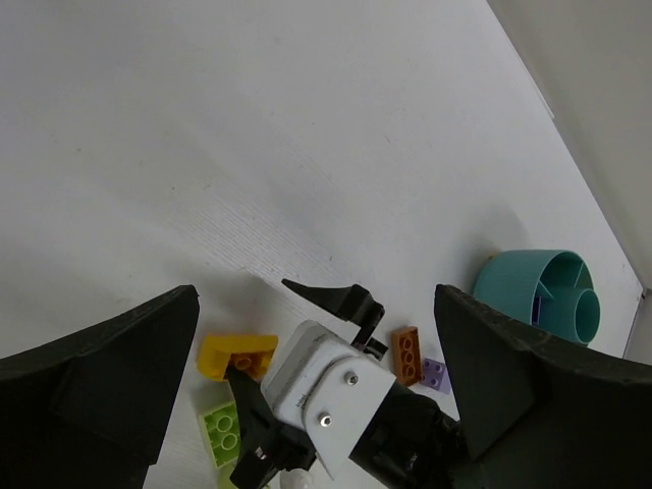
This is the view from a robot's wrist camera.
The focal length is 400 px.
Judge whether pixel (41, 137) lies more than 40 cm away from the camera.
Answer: No.
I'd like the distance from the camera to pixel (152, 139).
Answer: ~12.0 in.
